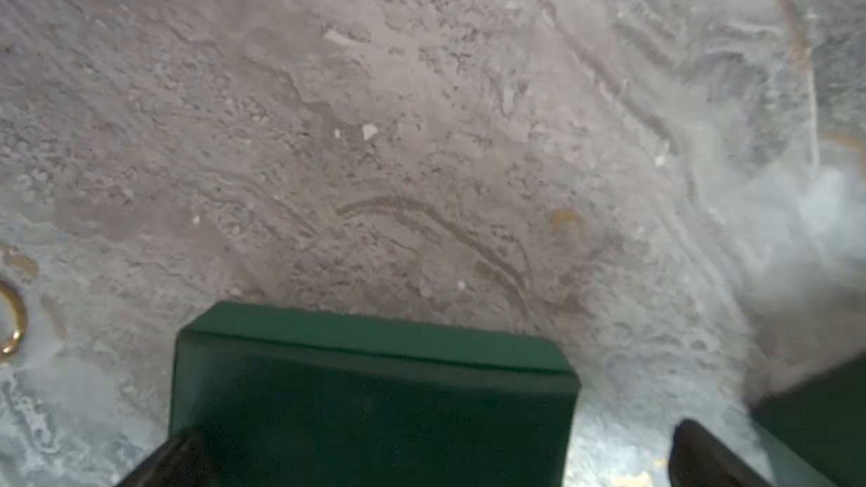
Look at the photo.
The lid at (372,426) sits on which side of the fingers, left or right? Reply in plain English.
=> I'm going with left.
